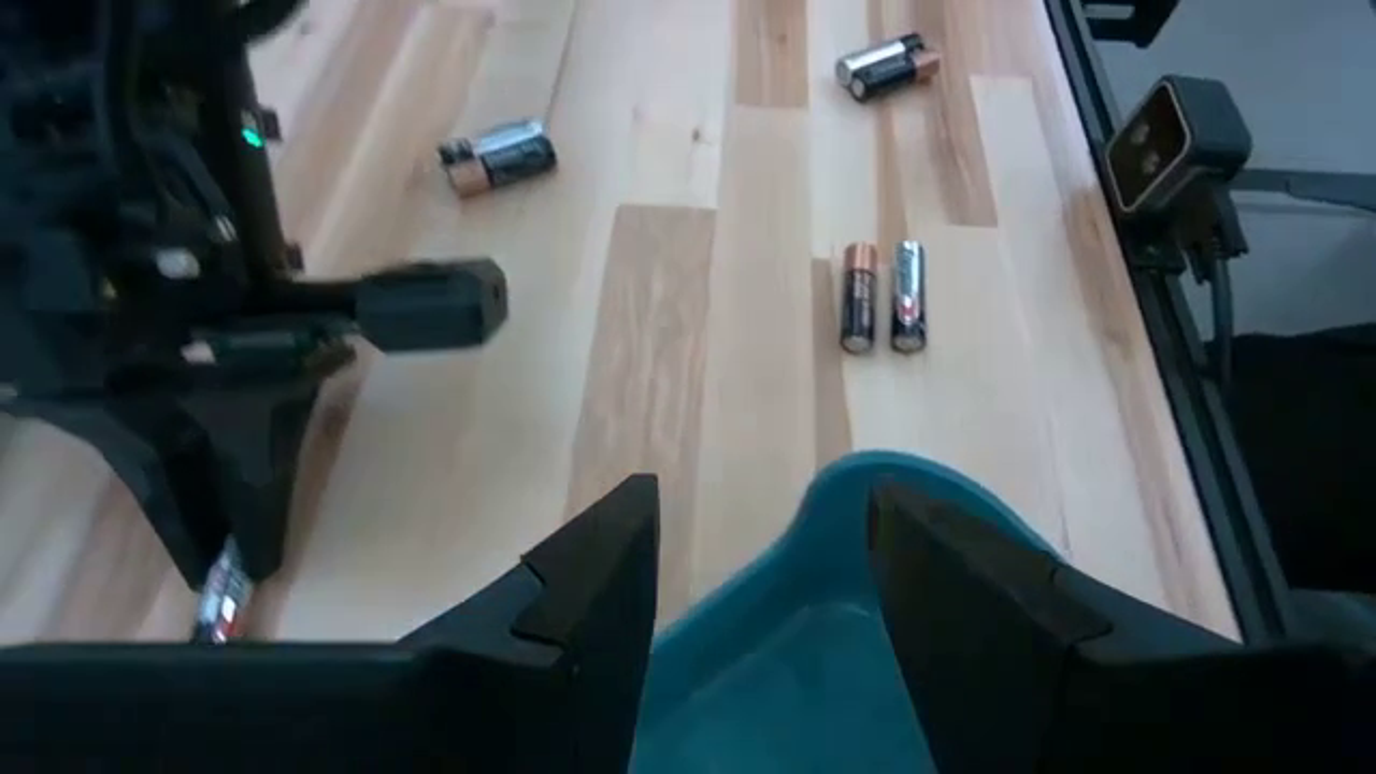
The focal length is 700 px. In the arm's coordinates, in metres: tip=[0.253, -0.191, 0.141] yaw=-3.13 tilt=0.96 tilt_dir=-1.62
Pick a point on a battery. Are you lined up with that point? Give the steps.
Battery: at (863, 254)
Where the gripper would land, going straight down: (697, 695)
Error right in the image ≈ 0.069 m
Error up in the image ≈ 0.172 m
Image right, in the arm's axes = (cos(yaw), sin(yaw)) = (cos(-3.13), sin(-3.13)) = (-1.000, -0.012)
Image up, in the arm's axes = (-sin(yaw), cos(yaw)) = (0.012, -1.000)
Move = error right × image right + error up × image up = 0.069 × (-1.000, -0.012) + 0.172 × (0.012, -1.000) = (-0.067, -0.173) m
New position = tip + move = (0.253, -0.191) + (-0.067, -0.173) = (0.186, -0.364) m
Length of the move = √((-0.067)² + (-0.173)²) = 0.186 m
Lined up (within 0.02 m)? 0.186 ≥ 0.02, so no
